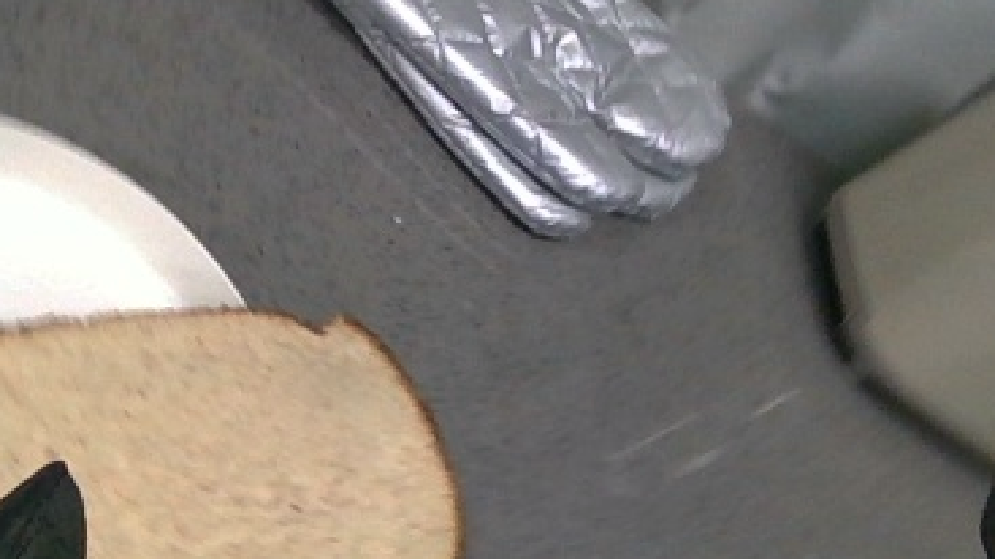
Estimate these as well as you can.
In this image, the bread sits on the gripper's left.
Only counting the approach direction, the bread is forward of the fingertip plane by 161 mm.
